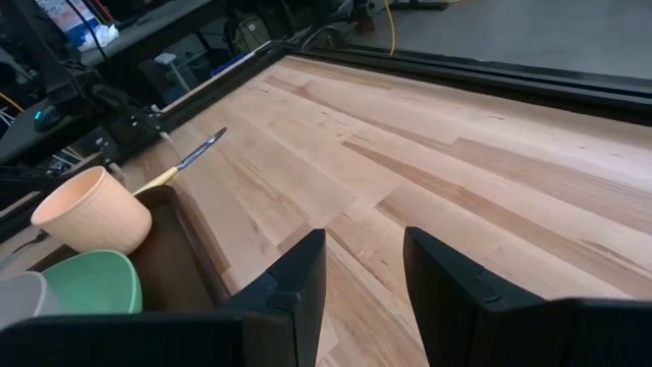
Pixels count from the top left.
Check whether the distance from the camera to the surface at [297, 281] is below 0.03m. Return a boolean.
Answer: false
Distance from camera: which is greater, the surface at [101, 179] or the surface at [371, 278]?
Answer: The surface at [101, 179] is the farther one.
Find the real distance, not the image one, between the surface at [466, 201] and the surface at [427, 196]. Answer in meters.
Answer: approx 0.033m
Is the distance from the camera to the surface at [279, 300] greater than the distance to the surface at [556, 142]? Return a boolean.
Answer: false
If you measured straight from the surface at [297, 281] to the surface at [279, 300] with a ruler, what would you get in meters?
Answer: Looks like 0.008m.
